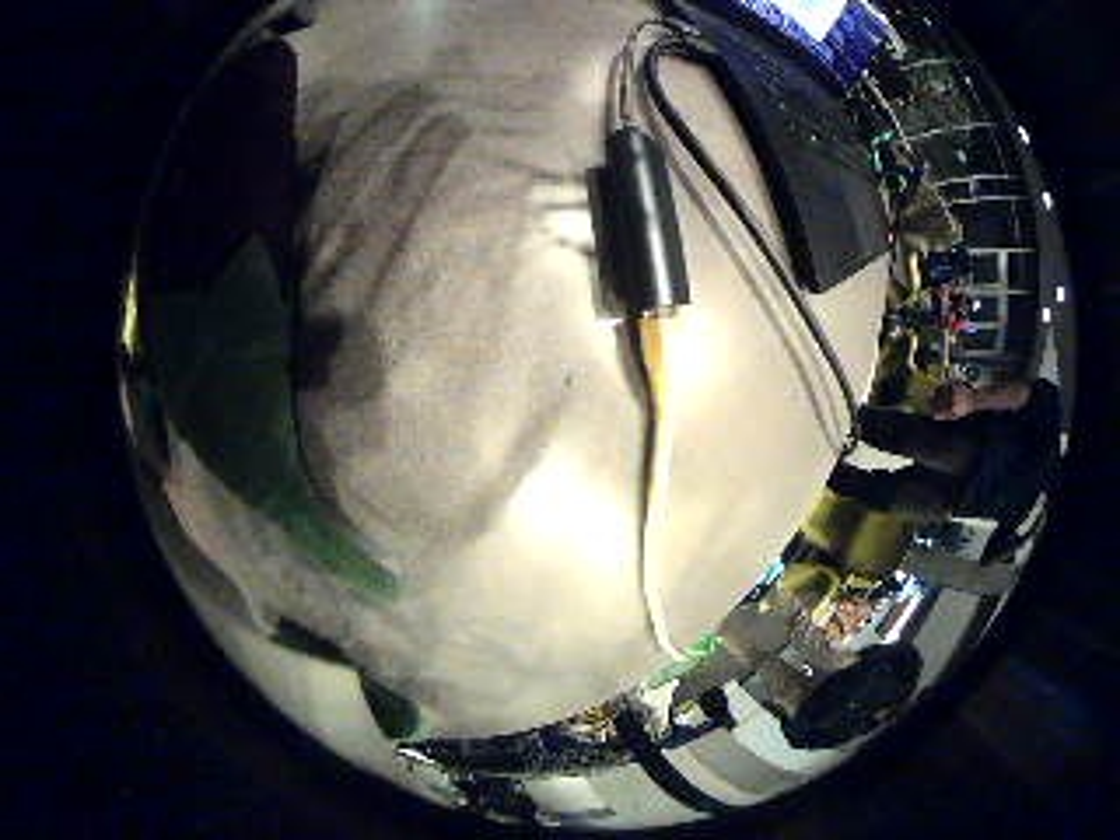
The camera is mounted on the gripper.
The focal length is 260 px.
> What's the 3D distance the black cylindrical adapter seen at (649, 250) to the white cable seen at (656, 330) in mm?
25
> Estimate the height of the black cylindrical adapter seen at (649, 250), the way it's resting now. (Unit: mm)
20
